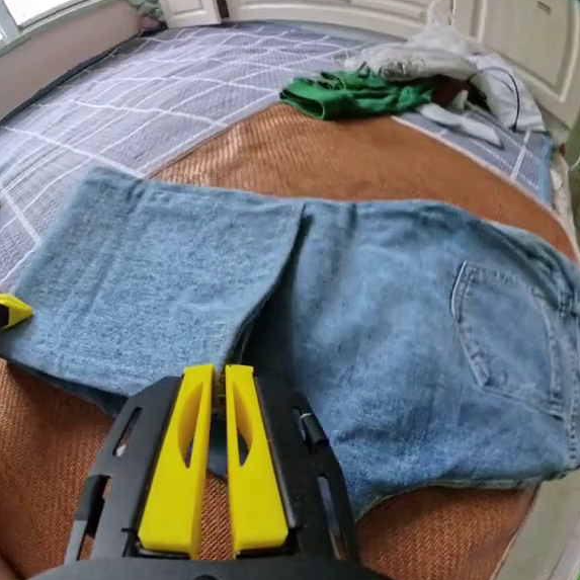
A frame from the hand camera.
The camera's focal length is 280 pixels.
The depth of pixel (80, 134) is 60.3 centimeters.
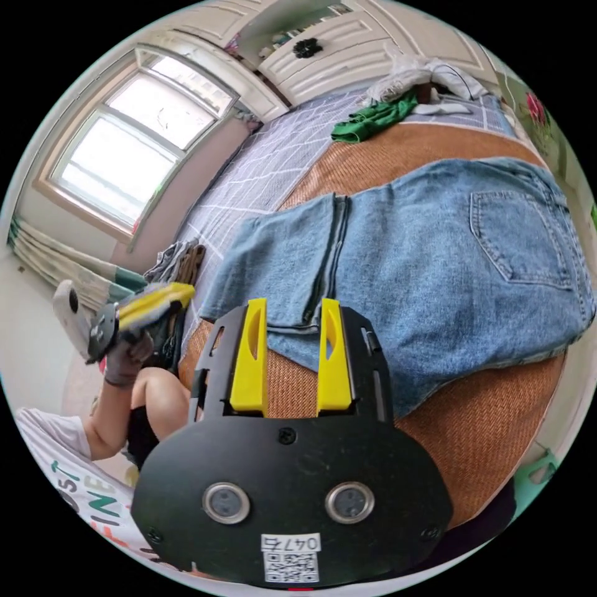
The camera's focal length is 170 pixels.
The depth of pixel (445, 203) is 17.5 centimeters.
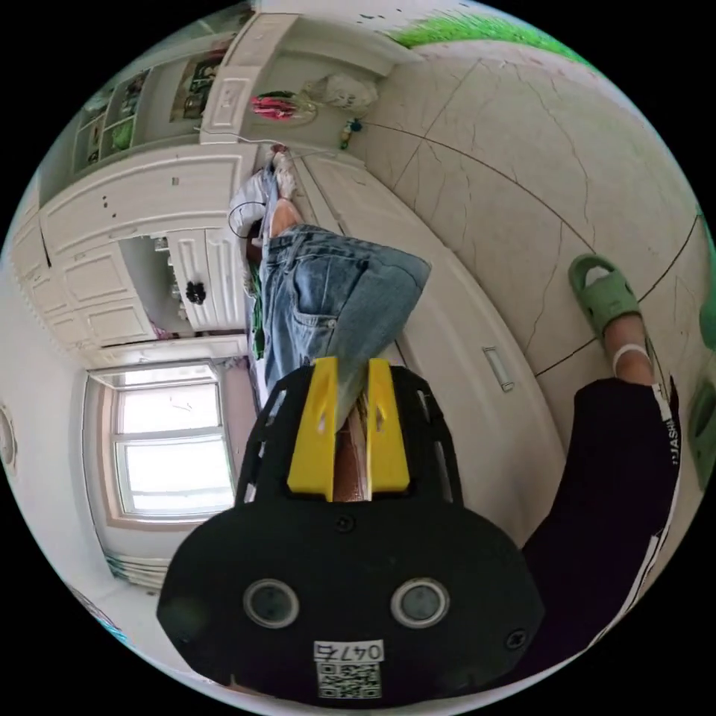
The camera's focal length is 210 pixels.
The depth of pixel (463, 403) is 29.7 centimeters.
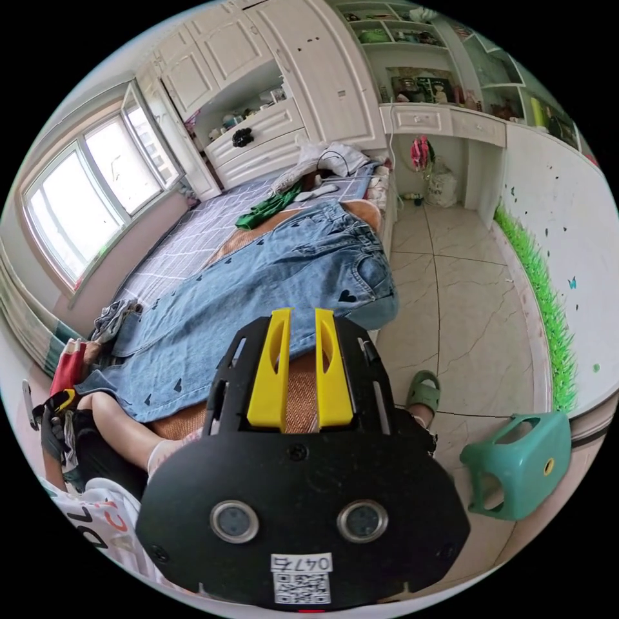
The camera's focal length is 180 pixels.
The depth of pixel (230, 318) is 43.4 centimeters.
